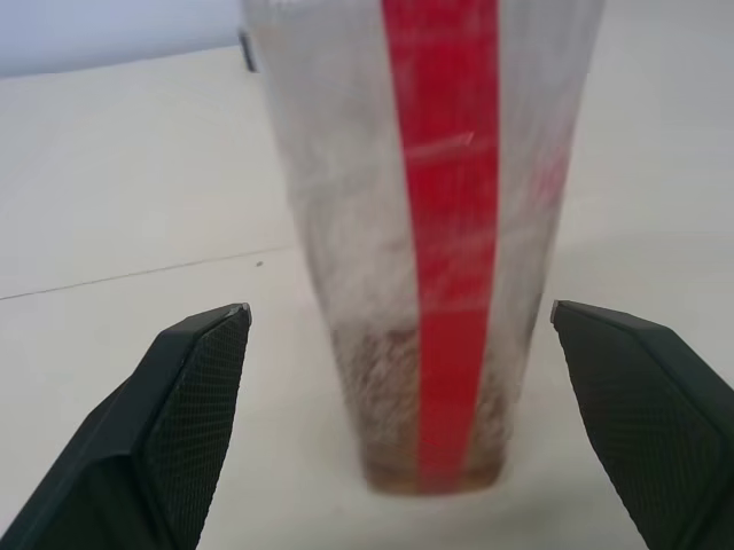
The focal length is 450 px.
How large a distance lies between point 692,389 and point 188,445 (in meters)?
0.073

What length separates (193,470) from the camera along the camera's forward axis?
68mm

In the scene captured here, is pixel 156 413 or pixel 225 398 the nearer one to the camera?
pixel 156 413

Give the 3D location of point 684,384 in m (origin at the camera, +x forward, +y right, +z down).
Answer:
(0.064, 0.045, 0.015)

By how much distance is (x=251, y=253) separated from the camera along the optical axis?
0.227 metres

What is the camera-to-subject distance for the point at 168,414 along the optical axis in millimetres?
62

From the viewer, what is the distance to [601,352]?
3.31 inches

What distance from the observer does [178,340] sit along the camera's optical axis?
74mm

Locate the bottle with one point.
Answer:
(430, 230)

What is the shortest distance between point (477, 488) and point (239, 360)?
76 mm

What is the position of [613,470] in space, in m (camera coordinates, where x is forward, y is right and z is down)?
(0.080, 0.043, 0.035)

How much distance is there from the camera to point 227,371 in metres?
0.087

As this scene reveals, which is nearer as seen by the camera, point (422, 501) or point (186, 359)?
point (186, 359)

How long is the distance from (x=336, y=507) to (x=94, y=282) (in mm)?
178

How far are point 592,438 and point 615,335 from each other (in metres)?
0.023

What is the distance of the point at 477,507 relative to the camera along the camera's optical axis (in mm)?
122

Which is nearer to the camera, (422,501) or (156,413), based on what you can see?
(156,413)

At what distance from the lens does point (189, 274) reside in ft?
0.735
